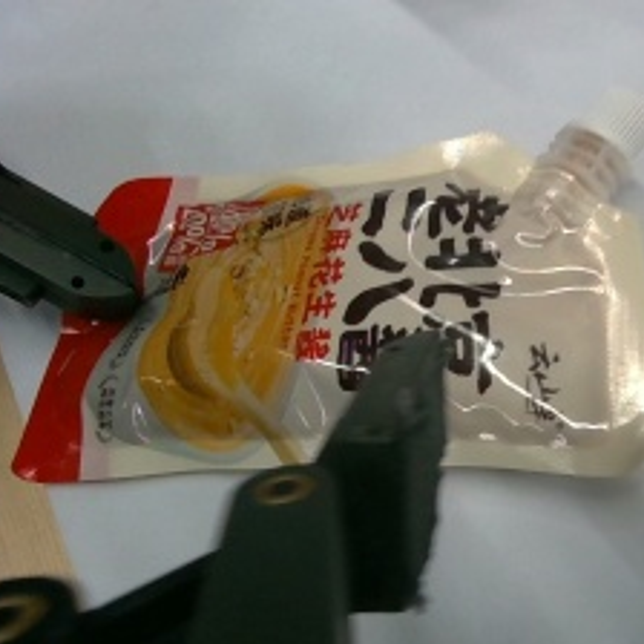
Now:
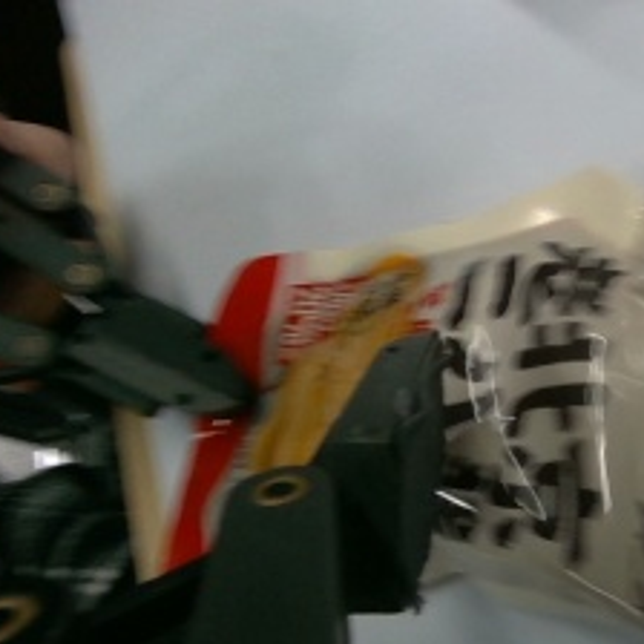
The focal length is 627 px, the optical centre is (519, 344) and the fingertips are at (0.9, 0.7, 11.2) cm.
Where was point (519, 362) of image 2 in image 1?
[431, 263]
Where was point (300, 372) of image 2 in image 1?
[205, 273]
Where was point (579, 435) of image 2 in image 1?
[486, 309]
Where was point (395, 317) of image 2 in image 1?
[312, 227]
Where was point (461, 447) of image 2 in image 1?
[378, 317]
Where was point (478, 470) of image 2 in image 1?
[388, 335]
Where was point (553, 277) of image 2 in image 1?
[457, 206]
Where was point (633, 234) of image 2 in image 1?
[519, 182]
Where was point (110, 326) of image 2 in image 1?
out of view
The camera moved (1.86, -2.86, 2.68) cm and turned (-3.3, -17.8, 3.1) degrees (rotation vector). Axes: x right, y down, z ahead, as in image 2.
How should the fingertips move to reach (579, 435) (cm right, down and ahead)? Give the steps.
Match in image 1: (486, 309)
Lens distortion: small
Without the rotation = (486, 309) rotated by (3.3, 17.8, -3.1) degrees = (682, 267)
Parallax in y = 267 - 435 = -168 px
Pixels from centre = 267 - 344 = -77 px
Depth = (focal length · move down - pixels from centre · move ahead) / parallax = (627 · (-2.86) - (-77) · 2.68) / (-168) = (-1793.22 - (-206.36)) / (-168) = -1586.86 / (-168) = 9.4 cm
Right of the camera = (x - centre x) · depth / focal length = (579 - 519) · 9.4 / 627 = 0.9 cm
Down from the camera = (y - centre y) · depth / focal length = (435 - 344) · 9.4 / 627 = 1.4 cm
From the fingertips = (right, down, depth) - fingertips = (0.9, 1.4, 9.4) - (0.9, 0.7, 11.2) = (0.0, 0.7, -1.8) cm
Would closing now pinch that exact spot? yes
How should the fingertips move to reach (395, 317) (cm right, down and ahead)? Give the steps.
Match in image 1: (312, 227)
Lens distortion: small
Without the rotation = (312, 227) rotated by (3.3, 17.8, -3.1) degrees = (506, 202)
Parallax in y = 202 - 317 = -115 px
Pixels from centre = 202 - 344 = -142 px
Depth = (focal length · move down - pixels from centre · move ahead) / parallax = (627 · (-2.86) - (-142) · 2.68) / (-115) = (-1793.22 - (-380.56)) / (-115) = -1412.66 / (-115) = 12.3 cm
Right of the camera = (x - centre x) · depth / focal length = (395 - 519) · 12.3 / 627 = -2.4 cm
Down from the camera = (y - centre y) · depth / focal length = (317 - 344) · 12.3 / 627 = -0.5 cm
From the fingertips = (right, down, depth) - fingertips = (-2.4, -0.5, 12.3) - (0.9, 0.7, 11.2) = (-3.3, -1.2, 1.1) cm
Would closing now pinch that exact spot? maybe
